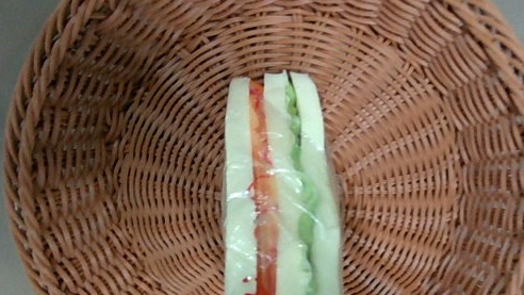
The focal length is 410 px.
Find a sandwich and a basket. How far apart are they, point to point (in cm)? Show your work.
Sandwich: at (282, 243), depth: about 16.5 cm
Basket: at (105, 125), depth: about 25.0 cm
Difference across the image: about 12.9 cm
Depth difference = 25.0 - 16.5 = 8.5 cm
Straight-line distance = sqrt(difference across the image^2 + depth difference^2) = sqrt(12.9^2 + 8.5^2) = 15.4 cm
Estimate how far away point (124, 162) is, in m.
0.259
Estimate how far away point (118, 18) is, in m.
0.210
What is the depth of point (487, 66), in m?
0.206
